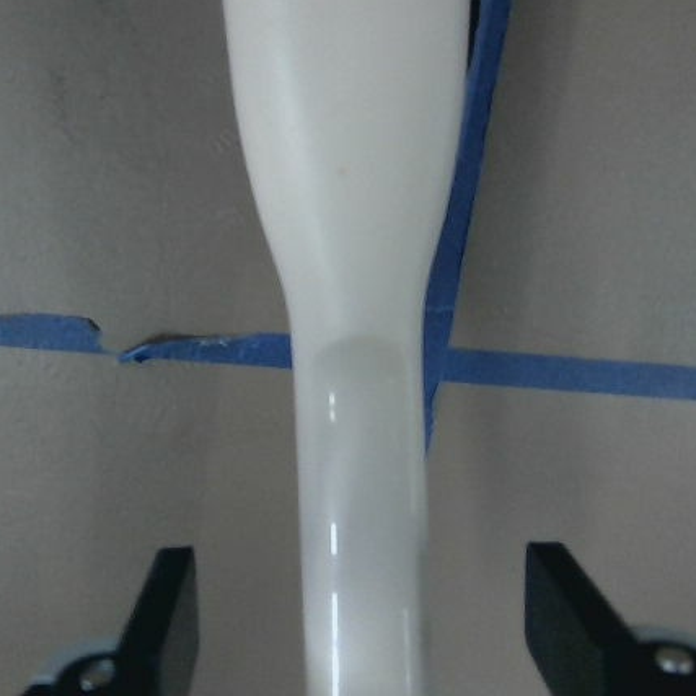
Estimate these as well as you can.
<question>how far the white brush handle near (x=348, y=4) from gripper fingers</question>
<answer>4.5 inches</answer>
